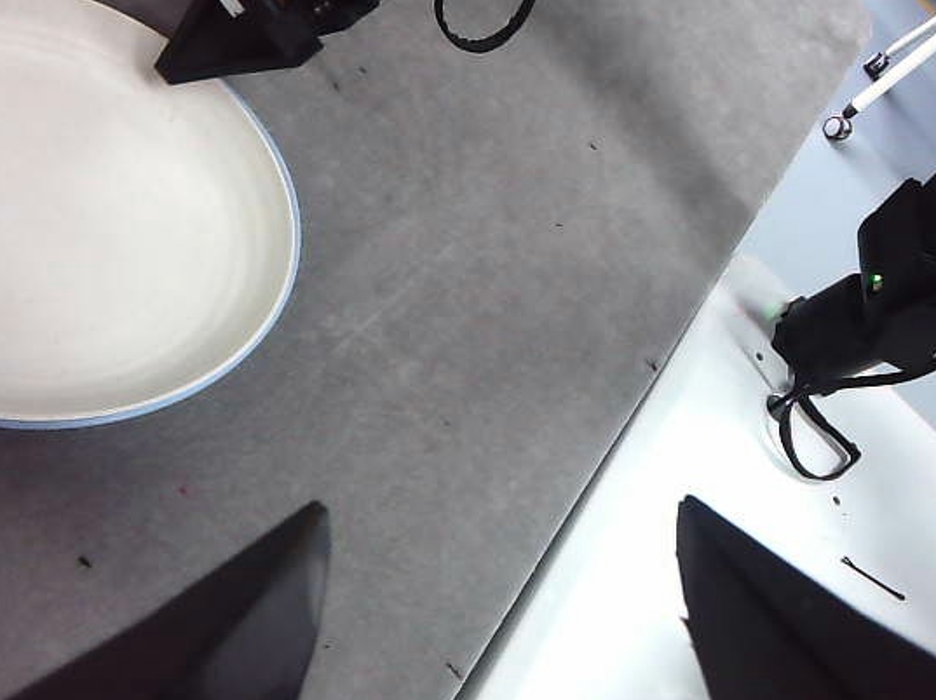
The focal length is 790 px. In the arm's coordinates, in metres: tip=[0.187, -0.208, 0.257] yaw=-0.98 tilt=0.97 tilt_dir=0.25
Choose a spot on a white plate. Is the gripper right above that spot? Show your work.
White plate: pixel (75, 208)
Going straight down, the gripper lands at: (242, 692)
Gap right in the image ~ -0.102 m
Gap up in the image ~ 0.182 m
Image right, in the arm's axes = (cos(yaw), sin(yaw)) = (cos(-0.98), sin(-0.98)) = (0.557, -0.830)
Image up, in the arm's axes = (-sin(yaw), cos(yaw)) = (0.830, 0.557)
Move = gap right * image right + gap up * image up = -0.102 * (0.557, -0.830) + 0.182 * (0.830, 0.557) = (0.094, 0.186) m
New position = tip + move = (0.187, -0.208) + (0.094, 0.186) = (0.281, -0.022) m
Distance to move = sqrt(0.094**2 + 0.186**2) = 0.208 m
Lined up (within 0.02 m)? 0.208 >= 0.02, so no
